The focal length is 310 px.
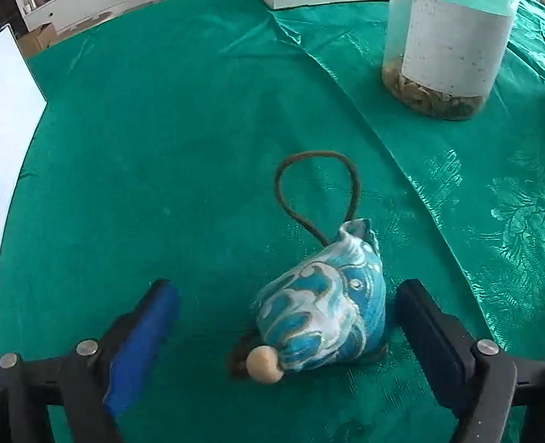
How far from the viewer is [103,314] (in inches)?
4.90

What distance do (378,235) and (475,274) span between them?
50 mm

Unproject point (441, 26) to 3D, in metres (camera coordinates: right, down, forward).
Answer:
(0.090, -0.102, 0.124)

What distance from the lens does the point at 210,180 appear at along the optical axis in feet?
0.525

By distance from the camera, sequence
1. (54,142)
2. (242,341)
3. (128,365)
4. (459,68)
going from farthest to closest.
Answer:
(54,142) → (459,68) → (242,341) → (128,365)

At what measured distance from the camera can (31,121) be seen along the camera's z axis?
0.692 ft

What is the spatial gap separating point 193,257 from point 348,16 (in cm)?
28.3

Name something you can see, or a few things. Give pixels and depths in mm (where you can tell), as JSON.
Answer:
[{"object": "wooden bead", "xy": [263, 363], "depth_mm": 80}, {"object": "blue-and-white patterned pouch", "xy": [324, 319], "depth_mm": 82}, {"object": "clear jar", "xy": [451, 28]}]

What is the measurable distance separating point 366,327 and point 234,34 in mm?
277

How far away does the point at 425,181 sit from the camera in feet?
0.481

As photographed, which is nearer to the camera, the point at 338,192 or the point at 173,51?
the point at 338,192

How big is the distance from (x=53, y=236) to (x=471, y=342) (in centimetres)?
20.1

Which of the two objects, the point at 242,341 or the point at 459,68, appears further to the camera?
the point at 459,68

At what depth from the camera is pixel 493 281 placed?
0.113 meters

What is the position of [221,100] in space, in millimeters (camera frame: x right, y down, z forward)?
(-35, -81, 198)

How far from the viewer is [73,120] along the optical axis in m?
0.212

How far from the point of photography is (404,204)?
0.462 feet

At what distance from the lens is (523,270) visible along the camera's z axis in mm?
113
